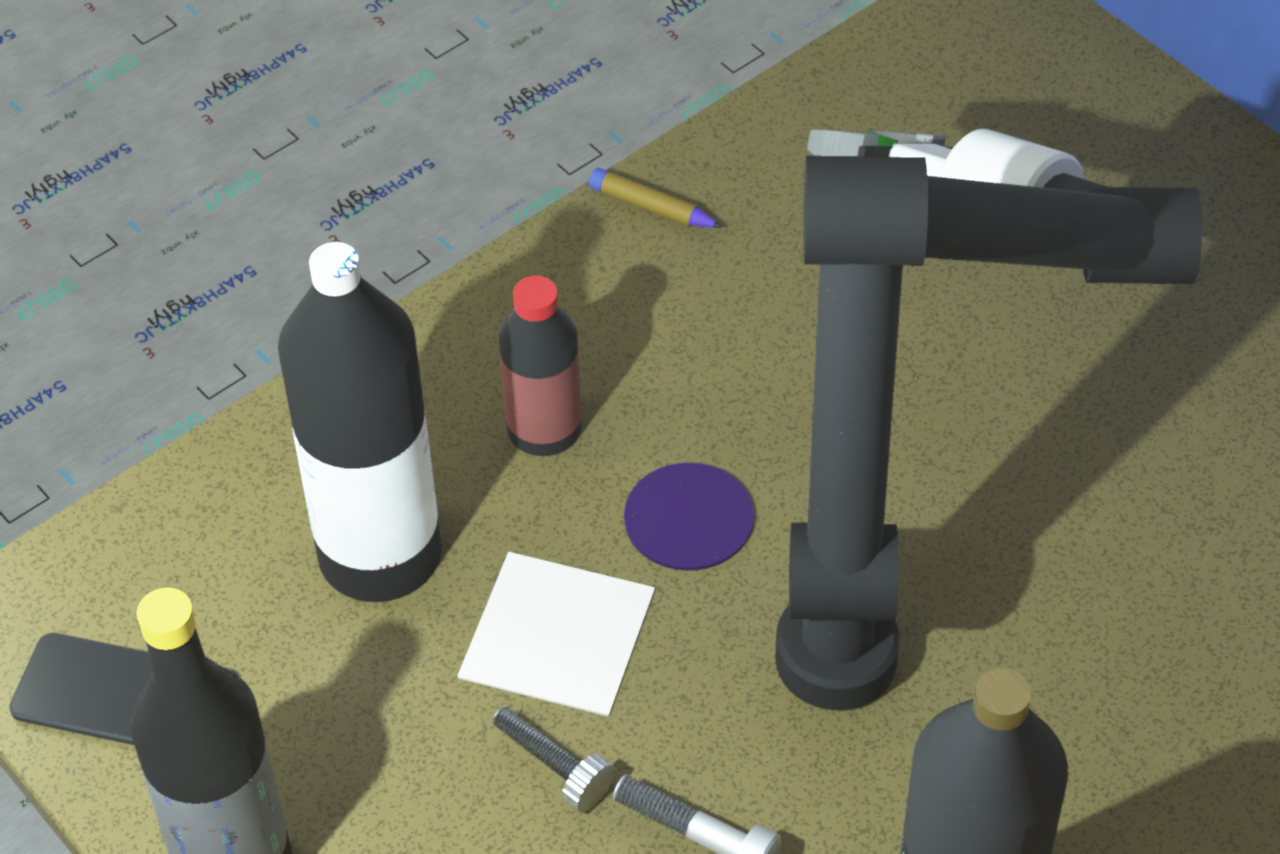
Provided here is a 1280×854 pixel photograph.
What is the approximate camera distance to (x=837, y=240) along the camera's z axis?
1.53 metres

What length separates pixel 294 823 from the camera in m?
1.77

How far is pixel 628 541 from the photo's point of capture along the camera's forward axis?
1906mm

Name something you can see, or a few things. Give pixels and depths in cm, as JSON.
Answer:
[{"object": "bottle", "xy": [540, 371], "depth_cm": 187.6}, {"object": "bolt", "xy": [694, 821], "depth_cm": 173.4}]

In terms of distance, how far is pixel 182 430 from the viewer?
2742 mm

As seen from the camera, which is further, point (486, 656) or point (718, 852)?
point (486, 656)

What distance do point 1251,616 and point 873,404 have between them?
1.285ft

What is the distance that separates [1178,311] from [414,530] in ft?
2.02

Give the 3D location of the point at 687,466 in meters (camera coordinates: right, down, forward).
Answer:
(0.034, 0.029, 1.941)

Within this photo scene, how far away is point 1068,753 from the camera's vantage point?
1.79m

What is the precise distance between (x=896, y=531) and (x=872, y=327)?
0.20 meters

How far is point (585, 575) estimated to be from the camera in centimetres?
188.5

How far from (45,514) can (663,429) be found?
943 millimetres

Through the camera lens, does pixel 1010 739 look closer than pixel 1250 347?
Yes

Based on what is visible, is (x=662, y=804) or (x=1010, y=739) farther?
(x=662, y=804)

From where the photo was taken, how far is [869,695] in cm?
180.8

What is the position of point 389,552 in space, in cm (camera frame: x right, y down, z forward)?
(-17.1, 8.6, 183.3)

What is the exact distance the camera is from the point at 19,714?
71.46 inches
